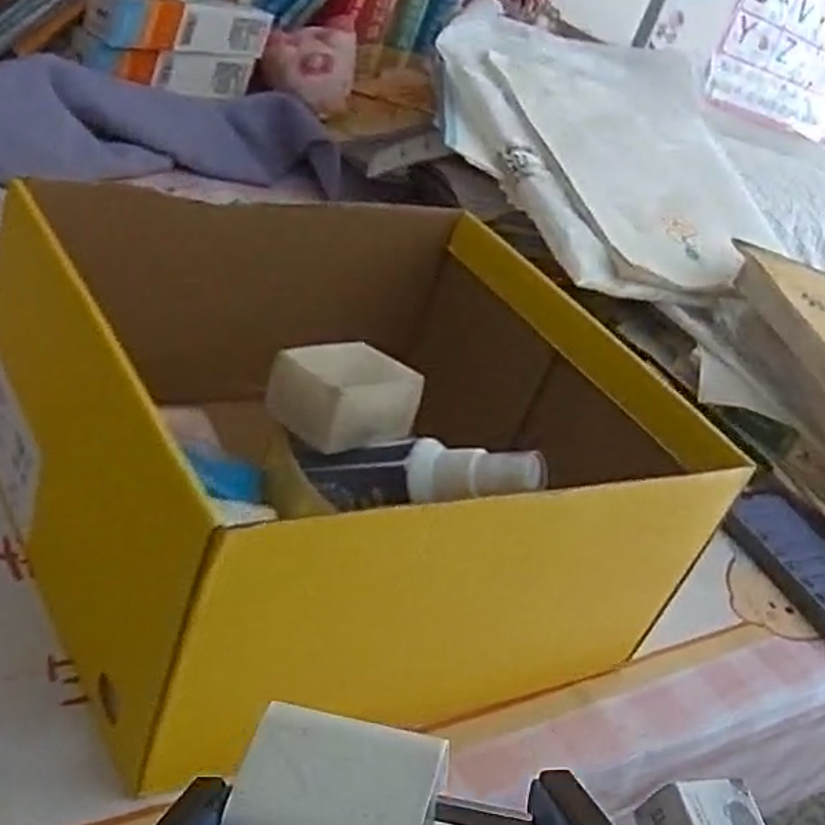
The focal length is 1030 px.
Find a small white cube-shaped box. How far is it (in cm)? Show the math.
Pixel: (345, 398)
Opposite edges: (266, 405), (423, 387)
Size in the image = √((423 - 266)² + (405 - 387)²) = 158 px
True size ≈ 6.6 cm
Distance from the camera = focal length × true size / size in the image = 1030 × 6.6 / 158 = 43.0 cm
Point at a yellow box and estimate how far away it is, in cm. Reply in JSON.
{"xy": [528, 616], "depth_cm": 37.0}
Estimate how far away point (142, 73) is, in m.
0.725
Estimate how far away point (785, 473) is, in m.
0.679
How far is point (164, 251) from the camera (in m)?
0.427
